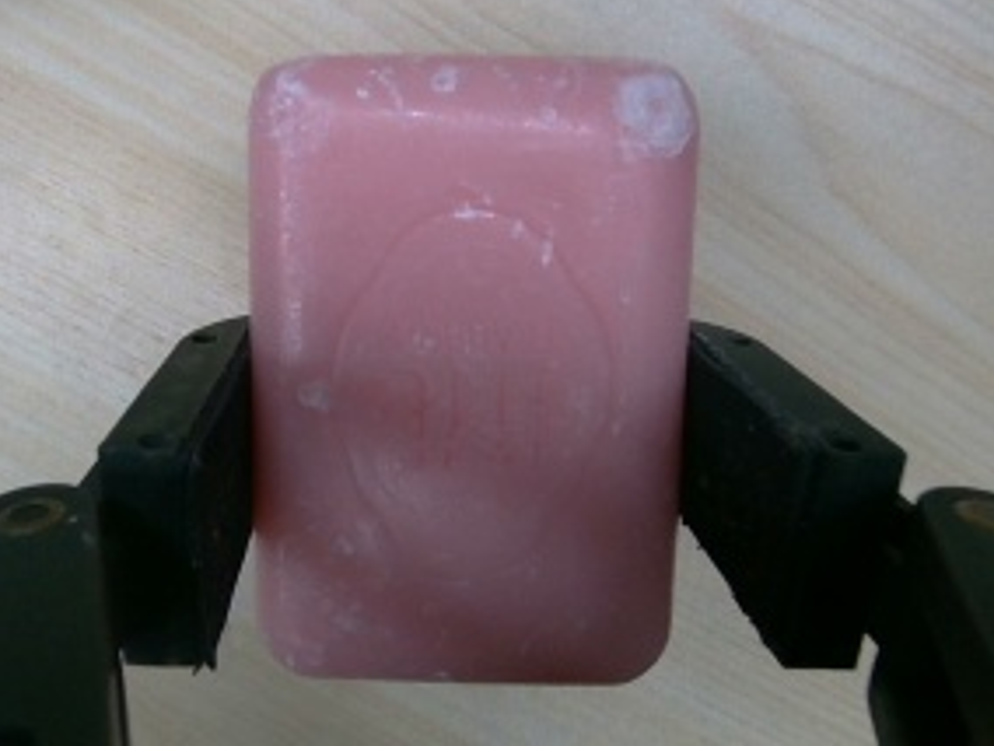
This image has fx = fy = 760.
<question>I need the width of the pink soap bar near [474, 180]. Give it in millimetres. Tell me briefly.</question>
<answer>Best guess: 48 millimetres.</answer>
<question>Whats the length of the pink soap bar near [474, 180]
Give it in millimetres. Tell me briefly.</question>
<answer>around 69 millimetres</answer>
